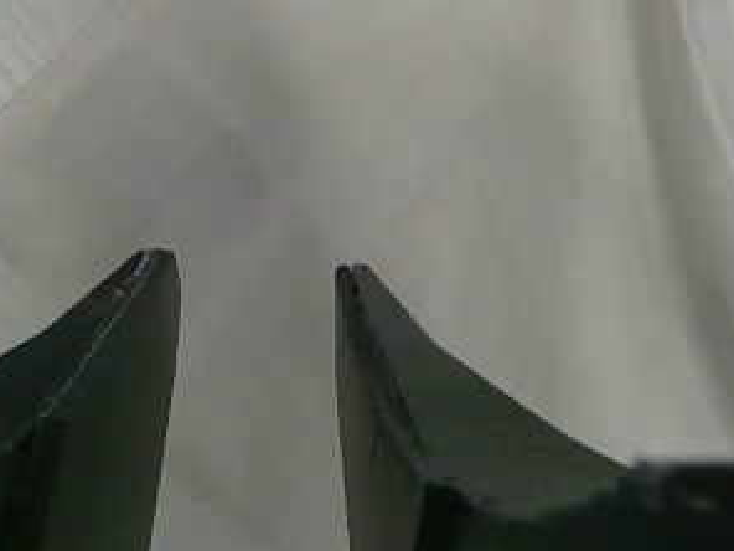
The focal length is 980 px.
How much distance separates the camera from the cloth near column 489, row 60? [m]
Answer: That's 0.170 m.
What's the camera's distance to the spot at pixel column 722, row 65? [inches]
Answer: I'd say 7.0 in.
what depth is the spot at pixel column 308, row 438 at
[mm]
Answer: Roughly 188 mm.
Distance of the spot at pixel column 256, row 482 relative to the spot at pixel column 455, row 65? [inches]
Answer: It's about 3.4 in.
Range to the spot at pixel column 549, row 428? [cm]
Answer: It's about 8.7 cm away.
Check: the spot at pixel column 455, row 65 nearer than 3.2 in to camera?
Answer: nope
